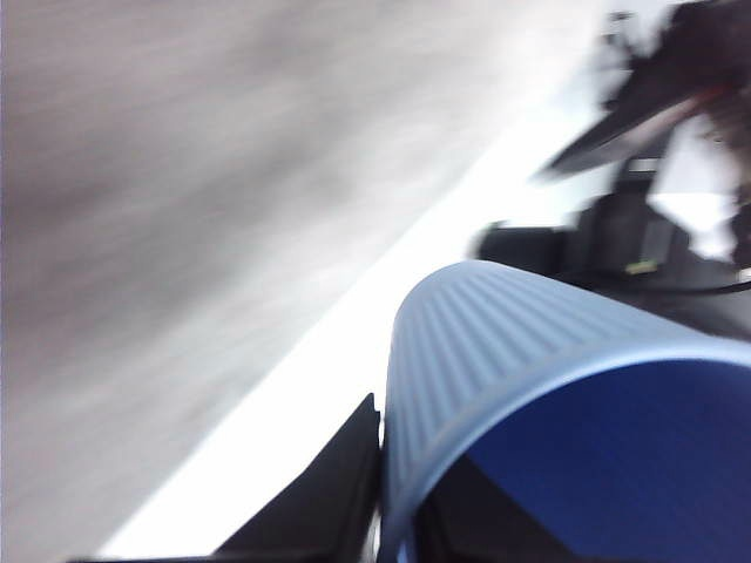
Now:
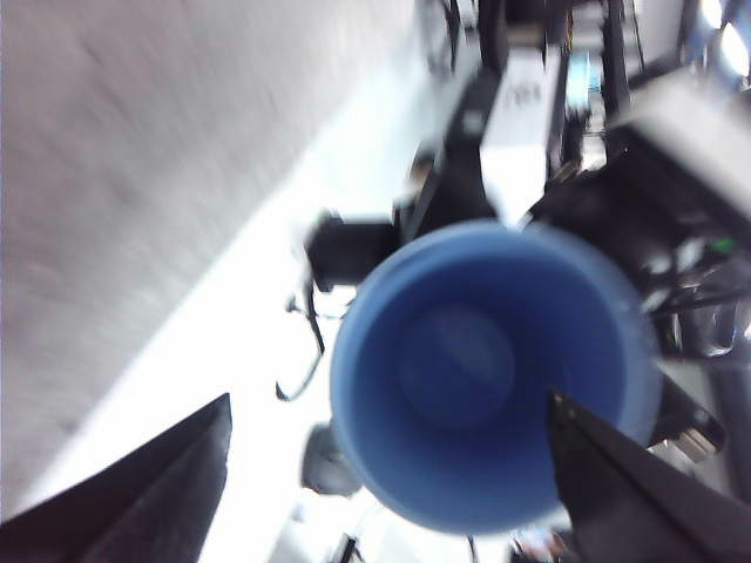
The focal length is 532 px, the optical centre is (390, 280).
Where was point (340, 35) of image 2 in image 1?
[513, 50]
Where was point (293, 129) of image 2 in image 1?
[462, 137]
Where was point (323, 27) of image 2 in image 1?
[497, 41]
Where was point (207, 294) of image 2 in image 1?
[373, 285]
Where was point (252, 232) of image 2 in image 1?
[418, 232]
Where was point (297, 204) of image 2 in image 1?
[460, 211]
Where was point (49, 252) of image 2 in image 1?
[251, 223]
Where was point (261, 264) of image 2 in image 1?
[423, 264]
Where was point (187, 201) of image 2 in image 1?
[363, 193]
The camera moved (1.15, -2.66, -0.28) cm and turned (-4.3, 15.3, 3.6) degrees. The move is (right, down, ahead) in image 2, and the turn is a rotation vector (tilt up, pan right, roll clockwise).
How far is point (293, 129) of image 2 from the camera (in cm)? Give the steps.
In image 1: (462, 137)
Lens distortion: small
Corrected for the turn = (462, 137) rotated by (4.3, -15.3, -3.6) degrees = (308, 93)
Parallax in y = 93 - 129 = -36 px
Pixels from centre = 93 - 280 = -187 px
Depth = (focal length * move down - pixels from centre * move ahead) / parallax = (532 * (-2.66) - (-187) * (-0.28)) / (-36) = (-1415.12 - 52.36) / (-36) = -1467.48 / (-36) = 40.8 cm
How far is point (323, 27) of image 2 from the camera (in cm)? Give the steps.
In image 1: (497, 41)
Lens distortion: small
Corrected for the turn = (497, 41) rotated by (4.3, -15.3, -3.6) degrees = (338, -7)
Parallax in y = -7 - 27 = -34 px
Pixels from centre = -7 - 280 = -287 px
Depth = (focal length * move down - pixels from centre * move ahead) / parallax = (532 * (-2.66) - (-287) * (-0.28)) / (-34) = (-1415.12 - 80.36) / (-34) = -1495.48 / (-34) = 44.0 cm
